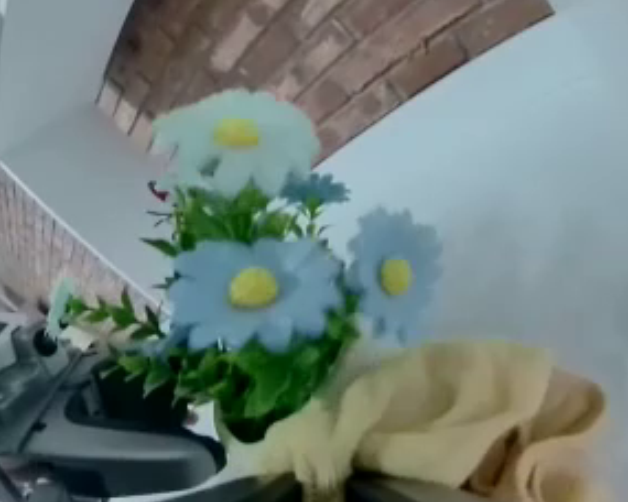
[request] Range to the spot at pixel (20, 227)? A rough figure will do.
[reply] Around 136 centimeters.
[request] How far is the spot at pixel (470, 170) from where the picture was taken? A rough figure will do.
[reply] The spot at pixel (470, 170) sits about 30 centimeters away.
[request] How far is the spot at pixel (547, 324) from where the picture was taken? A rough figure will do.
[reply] 17 centimeters from the camera.
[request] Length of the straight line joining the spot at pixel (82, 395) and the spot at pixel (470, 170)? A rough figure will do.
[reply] Approximately 35 centimeters.
